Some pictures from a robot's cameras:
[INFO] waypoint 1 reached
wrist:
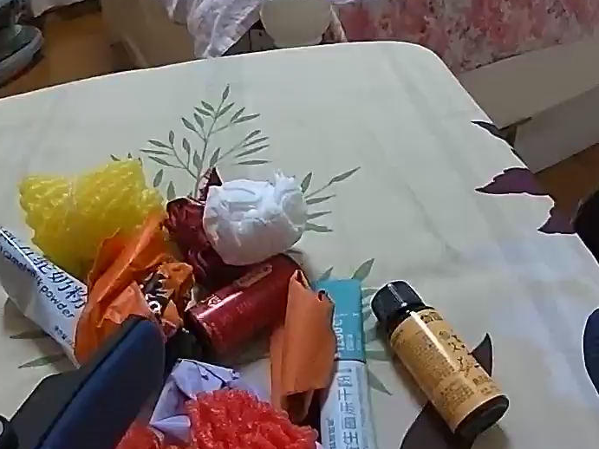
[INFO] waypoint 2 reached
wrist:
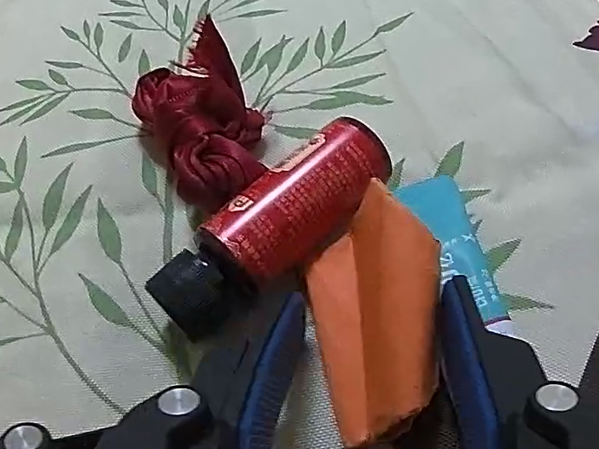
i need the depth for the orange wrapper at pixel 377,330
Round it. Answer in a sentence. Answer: By my estimate, the orange wrapper at pixel 377,330 is 0.11 m from the camera.
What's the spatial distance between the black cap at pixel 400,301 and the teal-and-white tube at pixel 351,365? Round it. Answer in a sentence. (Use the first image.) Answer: The teal-and-white tube at pixel 351,365 lies at a distance from the black cap at pixel 400,301 of about 0.03 m.
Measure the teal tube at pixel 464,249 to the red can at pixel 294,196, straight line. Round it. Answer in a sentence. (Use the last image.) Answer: Going straight from the teal tube at pixel 464,249 to the red can at pixel 294,196 covers 0.05 m.
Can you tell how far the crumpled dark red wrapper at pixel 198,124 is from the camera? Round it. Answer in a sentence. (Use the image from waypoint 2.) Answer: The crumpled dark red wrapper at pixel 198,124 has a depth from the camera of 0.15 m.
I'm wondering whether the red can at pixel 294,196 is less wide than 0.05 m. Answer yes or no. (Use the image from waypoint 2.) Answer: yes
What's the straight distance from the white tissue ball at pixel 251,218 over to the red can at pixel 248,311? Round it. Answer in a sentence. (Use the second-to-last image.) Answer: The white tissue ball at pixel 251,218 and the red can at pixel 248,311 sit about 0.04 m from each other.
